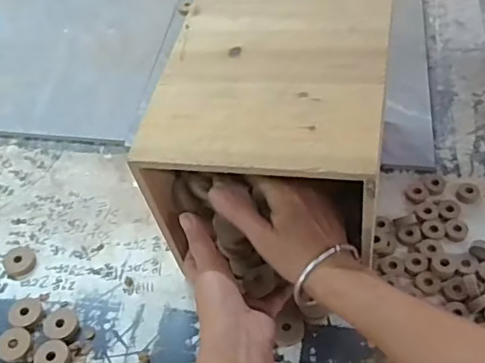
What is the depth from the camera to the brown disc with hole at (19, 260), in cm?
62.5
